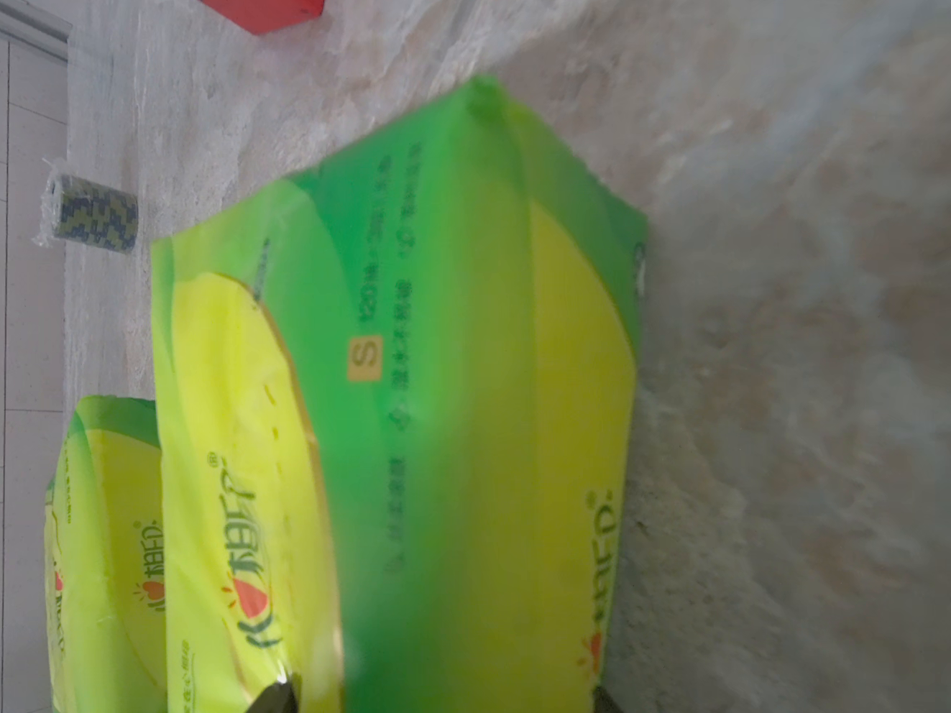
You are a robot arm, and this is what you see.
Operator: Which way should I slide the crop box to centre the small red block @ x=239, y=1, left or right?
Robot: Left.
Operator: Suppose a half-photo thumbnail must exclude the small red block @ x=239, y=1. Which half, right or left, should it show?
Robot: Right.
Operator: Which side of the photo is the straight green pack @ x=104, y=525 not on, right or left?
Robot: Right.
Operator: Using the usual image convention with the origin at the top-left corner, which has a greater row index: the straight green pack or the small red block @ x=239, y=1?
Robot: The straight green pack.
Operator: Which side of the straight green pack do I nudge, left or right, so it ends up closer to the middle of the image?
Robot: Left.
